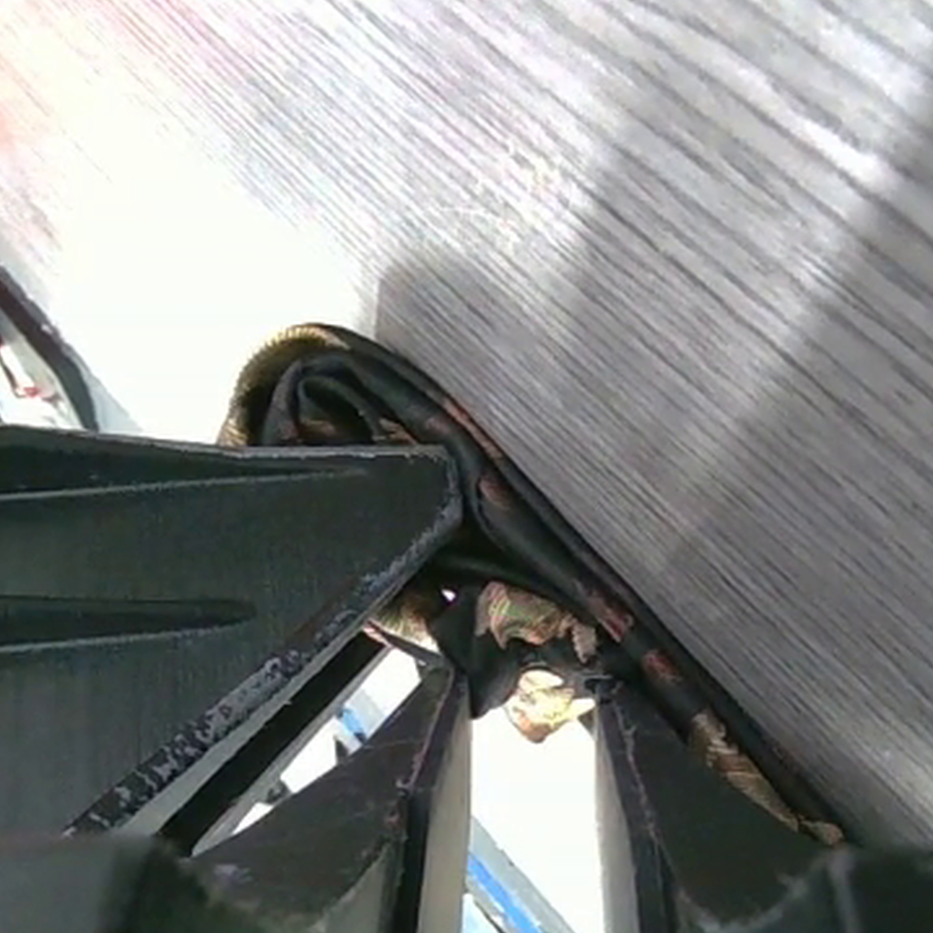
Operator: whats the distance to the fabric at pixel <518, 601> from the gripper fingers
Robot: 1.4 centimetres
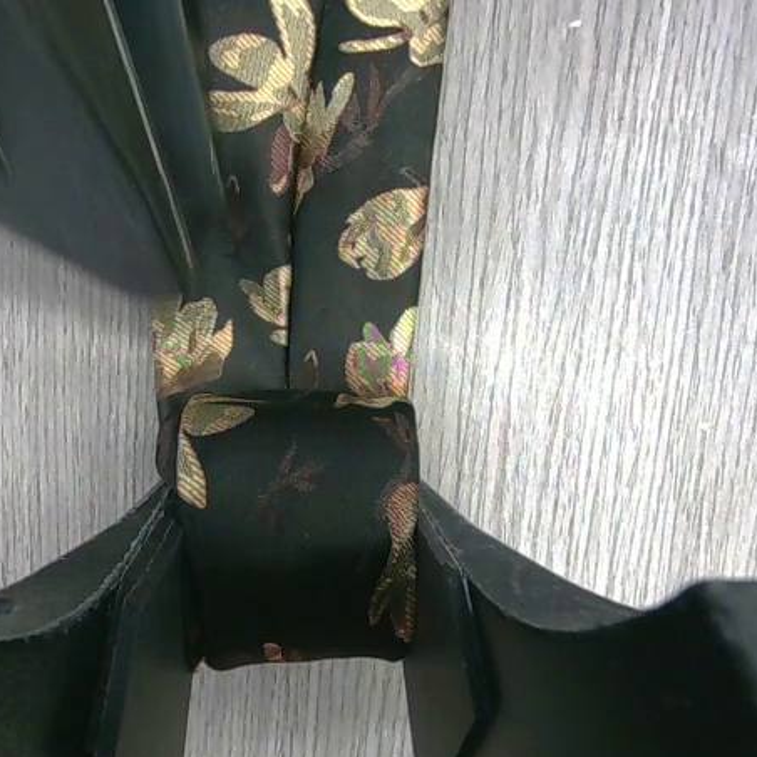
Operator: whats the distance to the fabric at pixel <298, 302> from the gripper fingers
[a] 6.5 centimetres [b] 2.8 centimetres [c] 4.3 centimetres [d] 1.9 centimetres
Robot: c
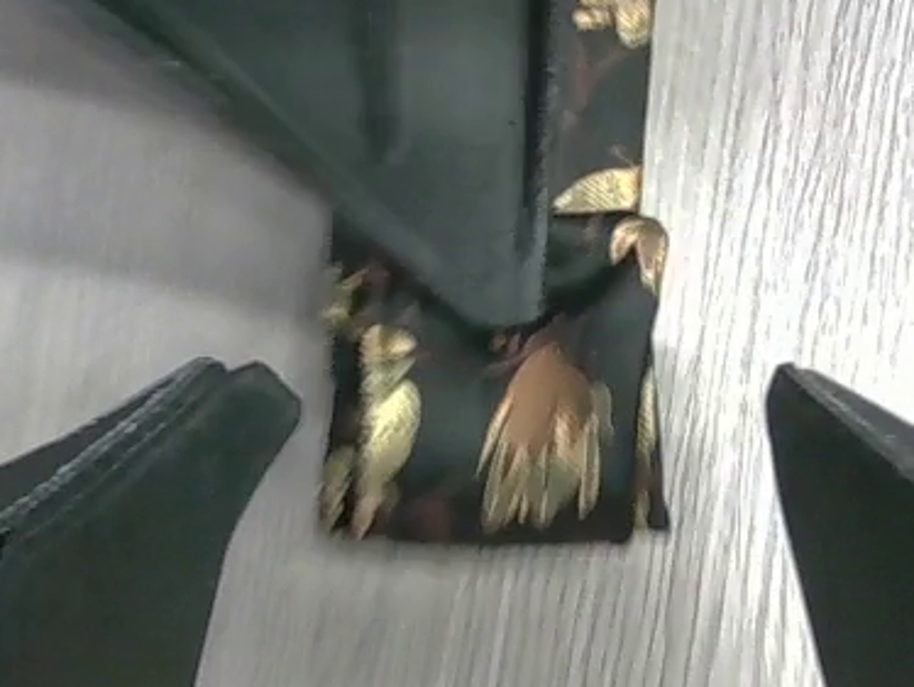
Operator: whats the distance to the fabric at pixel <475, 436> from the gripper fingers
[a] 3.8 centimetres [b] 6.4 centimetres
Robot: a
